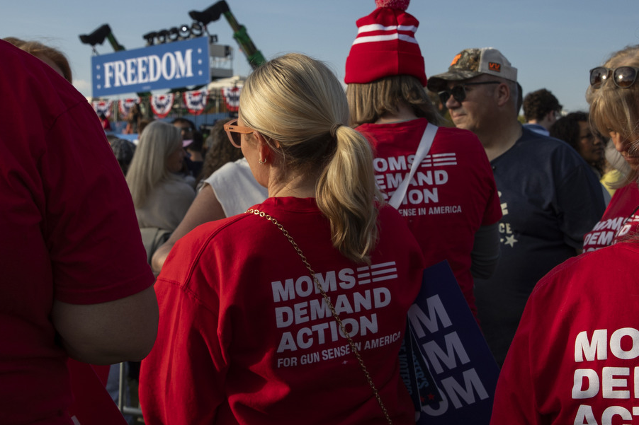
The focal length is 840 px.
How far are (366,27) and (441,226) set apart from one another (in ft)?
2.63

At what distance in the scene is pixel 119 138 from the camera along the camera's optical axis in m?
8.78

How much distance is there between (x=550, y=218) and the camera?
3.75 metres

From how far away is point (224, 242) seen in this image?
1944mm

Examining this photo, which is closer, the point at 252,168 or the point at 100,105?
the point at 252,168

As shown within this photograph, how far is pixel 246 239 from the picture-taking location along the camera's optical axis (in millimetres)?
1947

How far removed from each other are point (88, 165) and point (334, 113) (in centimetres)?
96

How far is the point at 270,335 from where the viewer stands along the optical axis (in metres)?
1.92

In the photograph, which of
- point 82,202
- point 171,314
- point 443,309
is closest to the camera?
point 82,202

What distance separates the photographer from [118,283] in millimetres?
1315

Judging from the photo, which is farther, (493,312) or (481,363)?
(493,312)

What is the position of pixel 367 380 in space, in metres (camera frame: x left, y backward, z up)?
(-0.11, -2.06, -0.41)

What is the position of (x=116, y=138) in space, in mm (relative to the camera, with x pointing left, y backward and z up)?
(2143, -8695, 785)

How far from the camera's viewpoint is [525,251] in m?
3.75

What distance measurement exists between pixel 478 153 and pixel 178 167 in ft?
12.4

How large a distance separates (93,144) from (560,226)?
2.84 meters

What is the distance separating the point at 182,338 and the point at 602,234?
148cm

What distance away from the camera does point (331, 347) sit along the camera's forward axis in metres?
2.00

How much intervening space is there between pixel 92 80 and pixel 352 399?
12732 mm

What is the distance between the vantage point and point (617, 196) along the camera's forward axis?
9.18 feet

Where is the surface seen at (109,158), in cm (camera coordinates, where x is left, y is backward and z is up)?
(35, -136, 9)

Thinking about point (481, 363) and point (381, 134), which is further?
point (381, 134)

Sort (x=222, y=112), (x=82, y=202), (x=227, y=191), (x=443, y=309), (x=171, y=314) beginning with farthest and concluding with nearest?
(x=222, y=112) → (x=227, y=191) → (x=443, y=309) → (x=171, y=314) → (x=82, y=202)
